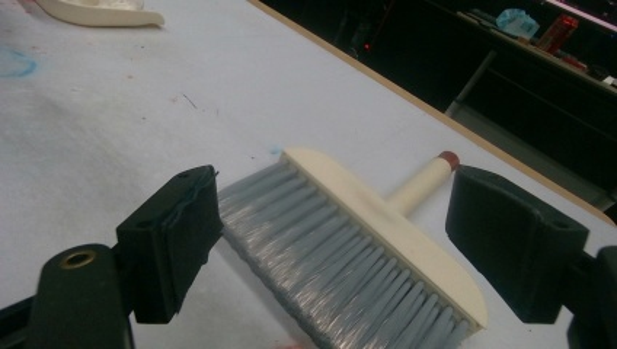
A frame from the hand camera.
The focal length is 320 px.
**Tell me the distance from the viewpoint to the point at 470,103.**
about 61.8 inches

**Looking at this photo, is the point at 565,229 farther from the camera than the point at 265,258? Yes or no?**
no

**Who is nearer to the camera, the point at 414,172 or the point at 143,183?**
the point at 143,183

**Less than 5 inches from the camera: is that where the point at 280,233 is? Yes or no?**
no

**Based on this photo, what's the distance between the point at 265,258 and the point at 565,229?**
about 5.0 inches

